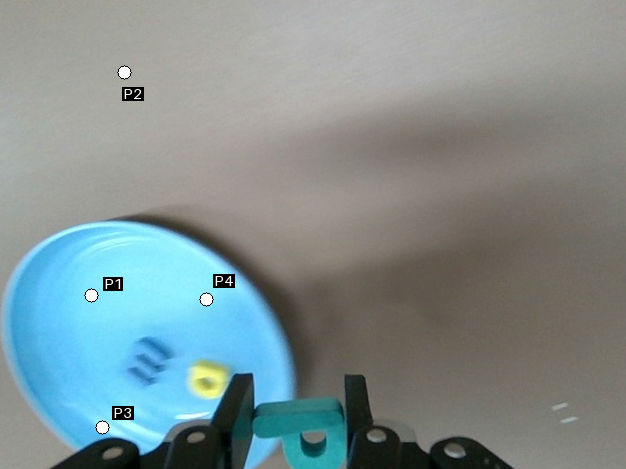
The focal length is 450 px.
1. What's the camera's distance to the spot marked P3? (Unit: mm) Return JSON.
{"value_mm": 332}
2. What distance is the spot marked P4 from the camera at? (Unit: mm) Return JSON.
{"value_mm": 287}
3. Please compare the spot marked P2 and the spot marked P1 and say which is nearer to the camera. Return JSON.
{"value": "spot marked P2"}
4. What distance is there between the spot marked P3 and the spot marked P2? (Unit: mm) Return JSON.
{"value_mm": 250}
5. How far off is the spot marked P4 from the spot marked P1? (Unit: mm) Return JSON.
{"value_mm": 82}
